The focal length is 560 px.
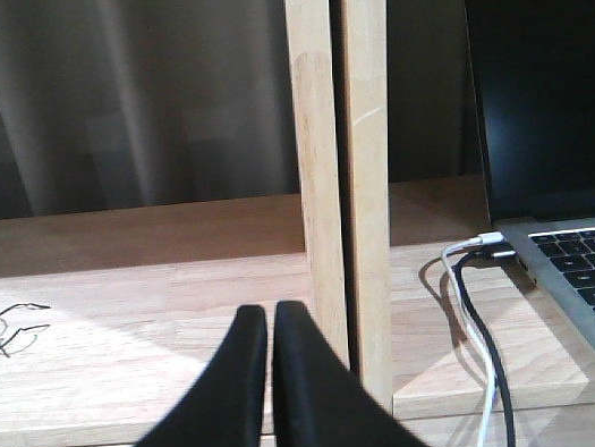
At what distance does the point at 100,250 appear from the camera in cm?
52.1

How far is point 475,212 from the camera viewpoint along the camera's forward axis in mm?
524

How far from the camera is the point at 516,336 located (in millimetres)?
372

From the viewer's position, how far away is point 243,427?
7.4cm

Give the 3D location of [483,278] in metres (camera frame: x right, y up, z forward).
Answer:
(0.139, -0.041, 0.431)

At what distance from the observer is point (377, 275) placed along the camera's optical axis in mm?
295

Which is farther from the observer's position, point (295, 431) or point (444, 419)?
point (444, 419)

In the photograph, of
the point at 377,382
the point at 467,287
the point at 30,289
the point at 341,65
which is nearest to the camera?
the point at 341,65

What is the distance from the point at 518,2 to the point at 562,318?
26.5cm

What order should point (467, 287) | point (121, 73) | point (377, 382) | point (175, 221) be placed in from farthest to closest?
1. point (121, 73)
2. point (175, 221)
3. point (467, 287)
4. point (377, 382)

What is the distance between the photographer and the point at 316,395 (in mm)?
82

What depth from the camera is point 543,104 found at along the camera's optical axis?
479mm

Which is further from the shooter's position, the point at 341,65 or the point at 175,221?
the point at 175,221

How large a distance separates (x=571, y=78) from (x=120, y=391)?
42.6cm

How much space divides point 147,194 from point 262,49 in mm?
222

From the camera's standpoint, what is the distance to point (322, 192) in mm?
268

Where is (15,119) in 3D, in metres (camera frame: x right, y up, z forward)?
(-0.323, 0.119, 0.628)

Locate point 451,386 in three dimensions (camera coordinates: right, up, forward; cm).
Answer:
(9.0, -9.5, 33.9)

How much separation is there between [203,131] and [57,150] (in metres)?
0.173

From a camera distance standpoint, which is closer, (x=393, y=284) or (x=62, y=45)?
(x=393, y=284)

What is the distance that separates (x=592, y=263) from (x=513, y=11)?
0.713 ft

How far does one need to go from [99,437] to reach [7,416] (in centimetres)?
6.1

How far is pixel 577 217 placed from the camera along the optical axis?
471mm
